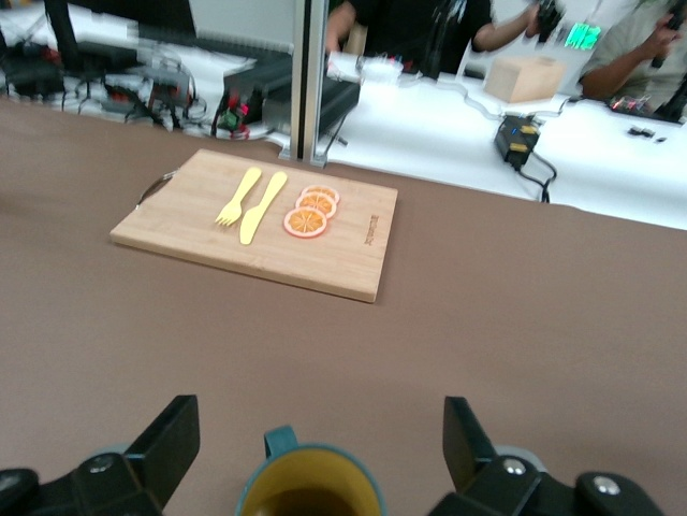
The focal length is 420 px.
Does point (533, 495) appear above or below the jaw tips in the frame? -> Below.
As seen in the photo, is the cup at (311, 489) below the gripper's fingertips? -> Yes.
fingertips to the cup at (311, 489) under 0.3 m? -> Yes.
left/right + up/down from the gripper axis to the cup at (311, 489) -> 0.011 m to the left, 0.086 m down.
